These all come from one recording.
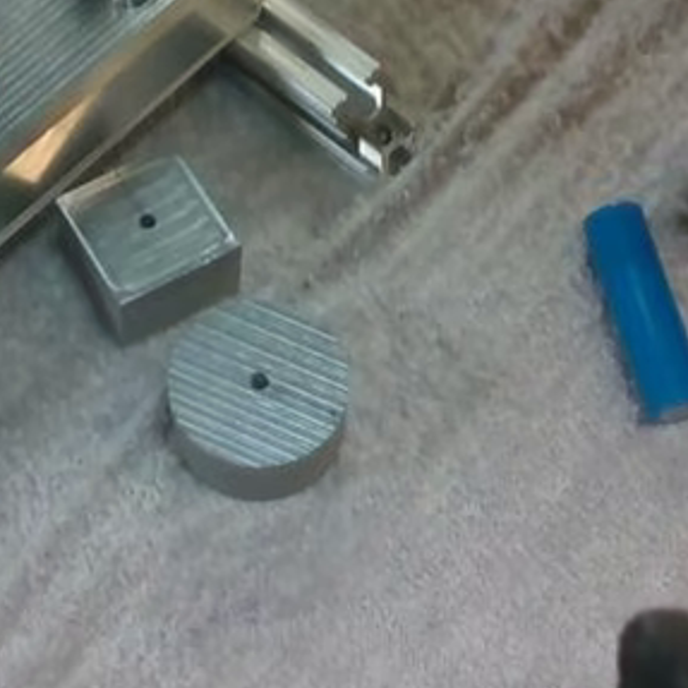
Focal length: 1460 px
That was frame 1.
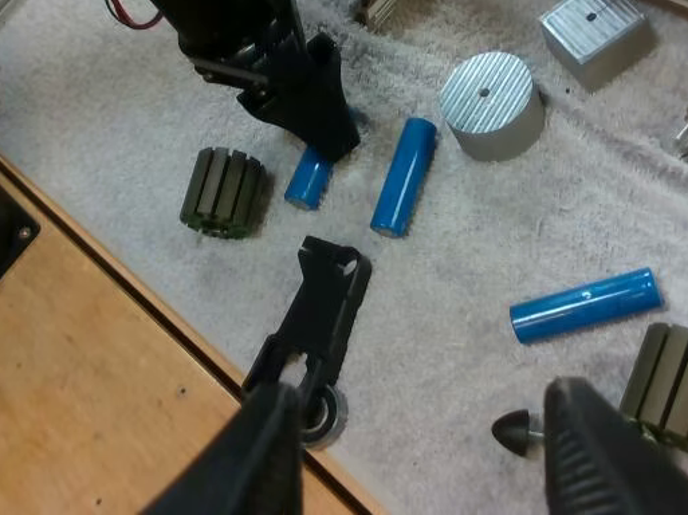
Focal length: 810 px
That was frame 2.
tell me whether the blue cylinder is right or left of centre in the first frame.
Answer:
right
